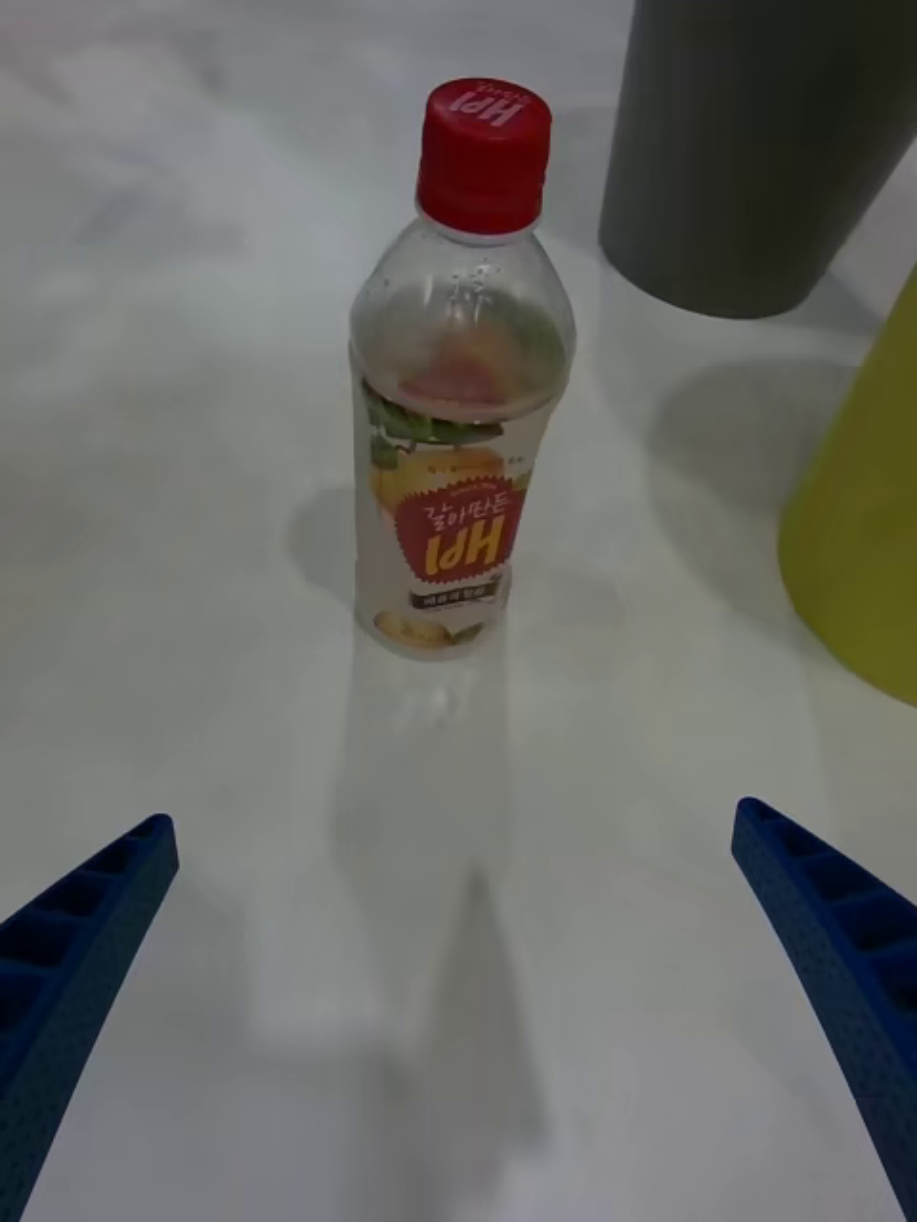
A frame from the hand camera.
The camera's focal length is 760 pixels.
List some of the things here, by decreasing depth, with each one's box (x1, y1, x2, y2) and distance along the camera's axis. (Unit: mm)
gray cup: [600, 0, 917, 317], 391 mm
yellow cup: [778, 269, 917, 705], 322 mm
plastic bottle: [352, 78, 575, 657], 197 mm

